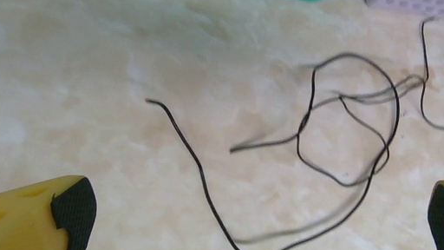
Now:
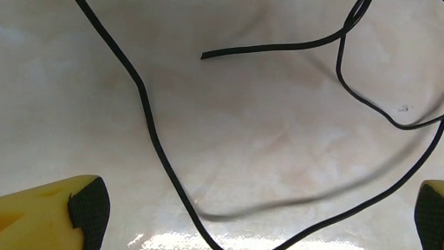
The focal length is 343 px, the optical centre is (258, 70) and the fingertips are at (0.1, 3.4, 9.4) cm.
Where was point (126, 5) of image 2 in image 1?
[192, 129]
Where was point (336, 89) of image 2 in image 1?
[303, 166]
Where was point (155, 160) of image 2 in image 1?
[208, 208]
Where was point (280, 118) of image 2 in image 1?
[273, 183]
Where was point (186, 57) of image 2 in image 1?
[222, 152]
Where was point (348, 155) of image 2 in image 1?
[314, 203]
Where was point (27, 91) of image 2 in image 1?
[147, 174]
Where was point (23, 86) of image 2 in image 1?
[145, 171]
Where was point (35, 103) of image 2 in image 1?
[151, 180]
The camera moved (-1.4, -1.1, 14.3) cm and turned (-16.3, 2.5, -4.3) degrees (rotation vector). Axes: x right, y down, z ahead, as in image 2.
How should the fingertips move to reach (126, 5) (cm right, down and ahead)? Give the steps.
In image 1: (192, 129)
Lens distortion: small
Without the rotation = (192, 129) rotated by (16.3, -2.5, 4.3) degrees = (176, 25)
Disparity in x = 176 - 126 = 50 px
Pixels from centre = 176 - 258 = -82 px
Depth = (focal length · move right - pixels from centre · move ahead) / disparity = (343 · (-1.4) - (-82) · 14.3) / 50 = (-480.2 - (-1172.6)) / 50 = 692.4 / 50 = 13.8 cm
Right of the camera = (x - centre x) · depth / focal length = (126 - 258) · 13.8 / 343 = -5.3 cm
Down from the camera = (y - centre y) · depth / focal length = (5 - 70) · 13.8 / 343 = -2.6 cm
From the fingertips = (right, down, depth) - fingertips = (-5.3, -2.6, 13.8) - (0.1, 3.4, 9.4) = (-5.4, -6.0, 4.4) cm
Between the fingers? no
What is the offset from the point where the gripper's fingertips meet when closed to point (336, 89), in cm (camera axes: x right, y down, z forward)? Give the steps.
In image 1: (303, 166)
Lens distortion: small
Without the rotation = (303, 166) rotated by (16.3, -2.5, 4.3) degrees = (283, 68)
Disparity in x = 283 - 336 = -53 px
Pixels from centre = 283 - 258 = 25 px
Depth = (focal length · move right - pixels from centre · move ahead) / disparity = (343 · (-1.4) - 25 · 14.3) / (-53) = (-480.2 - 357.5) / (-53) = -837.7 / (-53) = 15.8 cm
Right of the camera = (x - centre x) · depth / focal length = (336 - 258) · 15.8 / 343 = 3.6 cm
Down from the camera = (y - centre y) · depth / focal length = (89 - 70) · 15.8 / 343 = 0.9 cm
From the fingertips = (right, down, depth) - fingertips = (3.6, 0.9, 15.8) - (0.1, 3.4, 9.4) = (3.5, -2.5, 6.4) cm
Between the fingers? no
